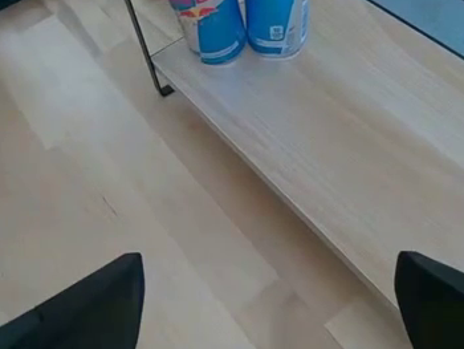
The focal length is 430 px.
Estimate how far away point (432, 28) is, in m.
1.540
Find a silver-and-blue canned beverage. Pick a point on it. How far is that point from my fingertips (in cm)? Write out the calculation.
Where the fingertips would meet: at (271, 273), depth ≈ 10.9 cm
Silver-and-blue canned beverage: at (285, 3), depth ≈ 33.3 cm
Ahead = object depth − fingertip depth = 33.3 − 10.9 = 22.4 cm
Right of the fingertips ≈ 3.3 cm
Down from the fingertips ≈ -17.1 cm
Straight-line distance = √(ahead² + right² + down²) = √(22.4² + 3.3² + (-17.1)²) = 28.4 cm
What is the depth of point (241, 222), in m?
0.354
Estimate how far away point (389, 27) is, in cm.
38.7
